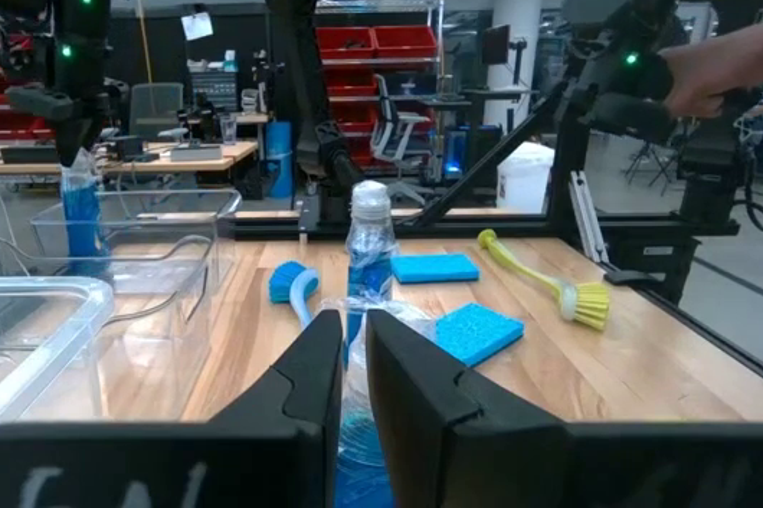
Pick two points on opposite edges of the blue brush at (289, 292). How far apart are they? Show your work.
Actual size ≈ 5.0 cm
Opposite edges: (269, 288), (309, 296)
Apparent size = √((309 − 269)² + (296 − 288)²) = 41 px
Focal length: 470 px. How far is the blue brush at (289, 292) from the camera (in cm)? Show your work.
Distance from the camera = focal length × actual size ÷ apparent size = 470 × 5.0 ÷ 41 = 57.3 cm
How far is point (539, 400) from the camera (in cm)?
37.5
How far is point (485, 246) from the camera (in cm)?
69.6
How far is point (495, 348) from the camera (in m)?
0.438
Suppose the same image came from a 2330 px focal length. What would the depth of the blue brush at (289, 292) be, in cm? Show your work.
Distance from the camera = focal length × actual size ÷ apparent size = 2330 × 5.0 ÷ 41 = 284.1 cm
